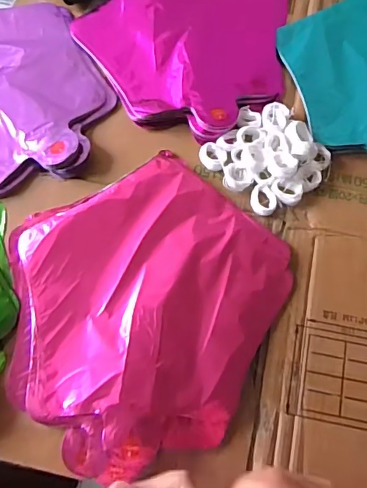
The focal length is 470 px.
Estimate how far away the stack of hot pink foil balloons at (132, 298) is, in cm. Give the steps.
Edge pixels: (142, 165), (140, 475)
Physical size ~ 27.3 cm
Size in pixels = sqrt((142 - 140)**2 + (475 - 165)**2) = 310 px
Distance = focal length * physical size / size in pixels = 470 * 27.3 / 310 = 41.4 cm
